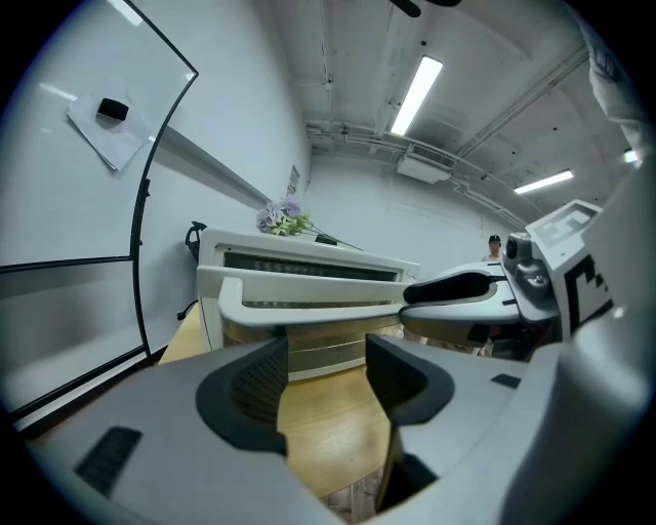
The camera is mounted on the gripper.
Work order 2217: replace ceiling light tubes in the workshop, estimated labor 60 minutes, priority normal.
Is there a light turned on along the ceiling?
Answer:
Yes, there are lit lights on the ceiling.
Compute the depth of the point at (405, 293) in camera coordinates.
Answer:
About 17 centimetres
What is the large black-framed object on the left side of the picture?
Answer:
A whiteboard
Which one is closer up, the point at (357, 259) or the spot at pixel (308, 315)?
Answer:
The spot at pixel (308, 315)
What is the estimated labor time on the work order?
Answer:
The estimated labor time is 60 minutes.
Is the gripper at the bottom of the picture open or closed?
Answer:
Open
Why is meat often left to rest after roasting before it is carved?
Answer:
Resting helps the meat hold on to its juices when it is cut.
